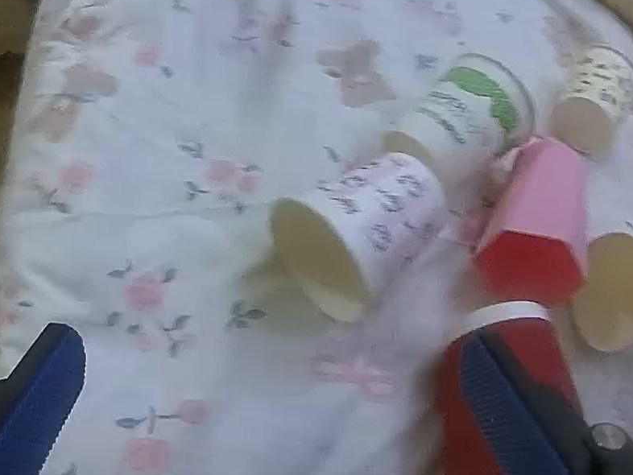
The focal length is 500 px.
What is the true length of the white patterned cup at (349, 233), not its size in pixels, in mm? No need to be exact. Answer in JSON. Answer: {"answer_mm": 88}
Would you mind estimating how wide the white patterned cup at (349, 233) is, in mm? No need to be exact. Answer in JSON. Answer: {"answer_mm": 54}
Let me know the depth of the pink cup at (529, 255). Answer in mm. No need to be exact. Answer in JSON. Answer: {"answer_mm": 240}
How far would I have to move to get from the white patterned cup at (349, 233) to the pink cup at (529, 255) in a straight line, in mm? No need to be exact. Answer in JSON. Answer: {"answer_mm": 110}
